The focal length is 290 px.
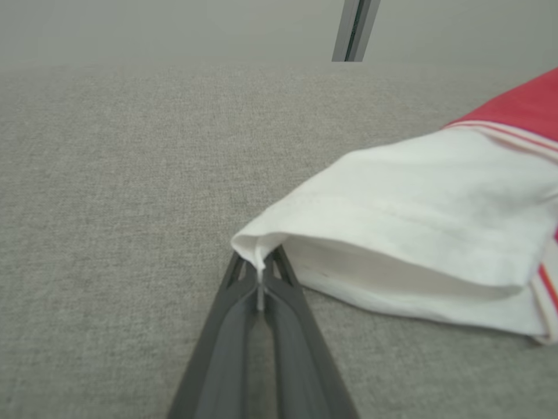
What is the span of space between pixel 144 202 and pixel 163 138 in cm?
5.2

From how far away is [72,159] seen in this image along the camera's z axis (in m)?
0.147

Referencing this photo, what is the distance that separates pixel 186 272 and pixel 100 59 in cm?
61.8

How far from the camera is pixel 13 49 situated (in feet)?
1.636

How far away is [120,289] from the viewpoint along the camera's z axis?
0.099 m

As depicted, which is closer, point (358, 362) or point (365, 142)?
point (358, 362)

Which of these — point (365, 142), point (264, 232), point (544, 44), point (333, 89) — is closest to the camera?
point (264, 232)

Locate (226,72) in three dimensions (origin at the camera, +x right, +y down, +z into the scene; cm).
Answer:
(-4.5, -12.0, 25.0)

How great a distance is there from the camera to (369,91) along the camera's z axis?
0.234 m

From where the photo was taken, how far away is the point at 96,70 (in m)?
0.245

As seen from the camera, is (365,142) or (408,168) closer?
(408,168)

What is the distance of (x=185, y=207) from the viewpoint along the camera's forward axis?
0.127m

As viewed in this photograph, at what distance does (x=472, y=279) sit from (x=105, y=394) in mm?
116

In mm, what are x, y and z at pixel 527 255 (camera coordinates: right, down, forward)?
(81, 15, 92)

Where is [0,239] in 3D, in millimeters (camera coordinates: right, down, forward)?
(-116, 12, 109)

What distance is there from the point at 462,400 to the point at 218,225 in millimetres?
105

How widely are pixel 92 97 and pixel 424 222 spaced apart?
0.229m

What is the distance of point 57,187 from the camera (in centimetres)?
13.2

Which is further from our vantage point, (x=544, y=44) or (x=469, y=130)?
(x=544, y=44)

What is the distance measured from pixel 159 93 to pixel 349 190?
181 millimetres

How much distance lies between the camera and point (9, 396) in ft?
0.242

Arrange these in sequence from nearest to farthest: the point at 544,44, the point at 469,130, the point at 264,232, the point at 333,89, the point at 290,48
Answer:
the point at 264,232, the point at 469,130, the point at 333,89, the point at 290,48, the point at 544,44

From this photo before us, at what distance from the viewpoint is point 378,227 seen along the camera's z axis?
8.3 cm
